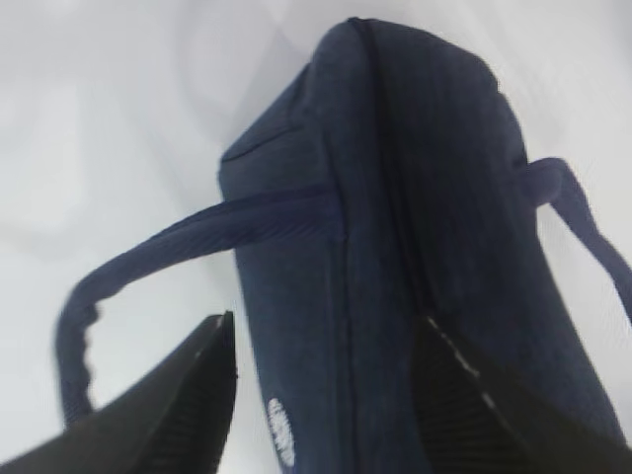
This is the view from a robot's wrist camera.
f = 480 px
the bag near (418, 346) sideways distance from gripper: right: 2.1 centimeters
